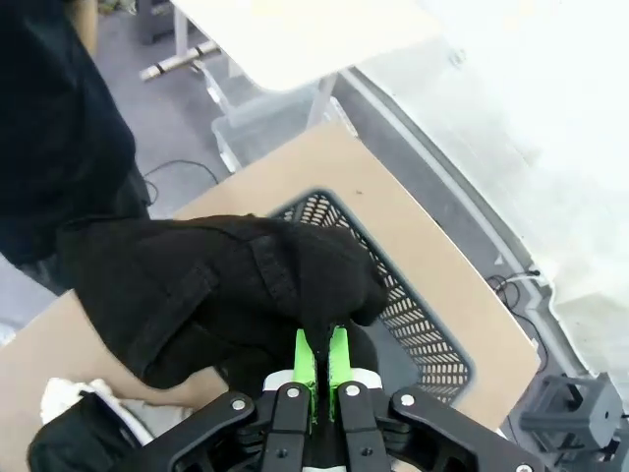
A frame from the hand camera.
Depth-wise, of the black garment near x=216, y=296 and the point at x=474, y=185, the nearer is the black garment near x=216, y=296.
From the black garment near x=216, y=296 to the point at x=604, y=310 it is 1.8 m.
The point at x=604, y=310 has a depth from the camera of 1.2 m.
